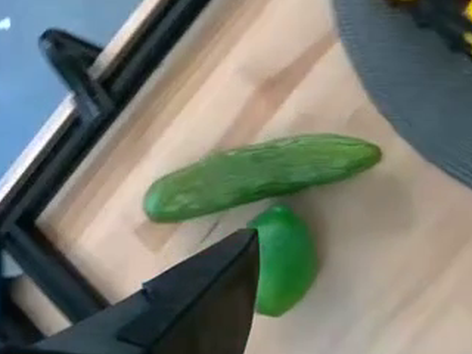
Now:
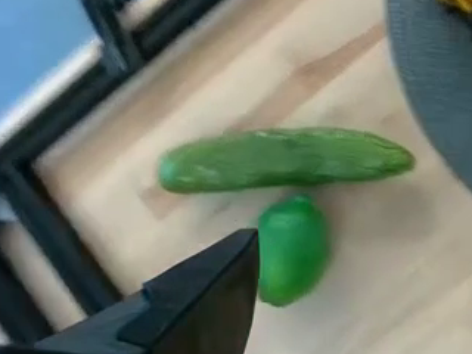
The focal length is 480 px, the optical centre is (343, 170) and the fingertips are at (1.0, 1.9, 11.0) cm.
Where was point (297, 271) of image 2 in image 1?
[286, 280]
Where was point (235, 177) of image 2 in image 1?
[214, 199]
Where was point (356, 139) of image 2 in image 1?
[318, 142]
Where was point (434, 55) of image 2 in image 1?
[386, 48]
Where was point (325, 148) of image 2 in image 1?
[292, 156]
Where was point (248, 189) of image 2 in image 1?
[230, 208]
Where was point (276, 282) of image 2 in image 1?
[266, 293]
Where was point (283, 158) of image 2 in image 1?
[255, 173]
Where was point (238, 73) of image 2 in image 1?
[205, 100]
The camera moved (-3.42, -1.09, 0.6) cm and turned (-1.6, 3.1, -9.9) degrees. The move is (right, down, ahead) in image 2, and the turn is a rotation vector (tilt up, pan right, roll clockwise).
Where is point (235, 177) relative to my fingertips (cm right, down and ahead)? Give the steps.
In image 1: (214, 199)
Lens distortion: small
Without the rotation = (214, 199) rotated by (1.6, -3.1, 9.9) degrees = (184, 161)
Shift in x = 184 − 235 = -51 px
Pixels from centre = 184 − 343 = -159 px
Depth = (focal length × move right − pixels from centre × move ahead) ÷ shift = (480 × (-3.42) − (-159) × 0.6) ÷ (-51) = (-1641.6 − (-95.4)) ÷ (-51) = -1546.2 ÷ (-51) = 30.3 cm
Right of the camera = (x − centre x) × depth ÷ focal length = (235 − 343) × 30.3 ÷ 480 = -6.8 cm
Down from the camera = (y − centre y) × depth ÷ focal length = (177 − 170) × 30.3 ÷ 480 = 0.4 cm
Offset = (right, down, depth) − fingertips = (-6.8, 0.4, 30.3) − (1.0, 1.9, 11.0) = (-7.8, -1.5, 19.3) cm
If I closed now, would that point be between the fingertips? no
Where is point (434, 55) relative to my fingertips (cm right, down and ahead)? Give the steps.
In image 1: (386, 48)
Lens distortion: small
Without the rotation = (386, 48) rotated by (1.6, -3.1, 9.9) degrees = (382, 41)
Shift in x = 382 − 434 = -52 px
Pixels from centre = 382 − 343 = 39 px
Depth = (focal length × move right − pixels from centre × move ahead) ÷ shift = (480 × (-3.42) − 39 × 0.6) ÷ (-52) = (-1641.6 − 23.4) ÷ (-52) = -1665 ÷ (-52) = 32.0 cm
Right of the camera = (x − centre x) × depth ÷ focal length = (434 − 343) × 32.0 ÷ 480 = 6.1 cm
Down from the camera = (y − centre y) × depth ÷ focal length = (55 − 170) × 32.0 ÷ 480 = -7.7 cm
Offset = (right, down, depth) − fingertips = (6.1, -7.7, 32.0) − (1.0, 1.9, 11.0) = (5.1, -9.6, 21.0) cm
If I closed now, would that point be between the fingertips? no
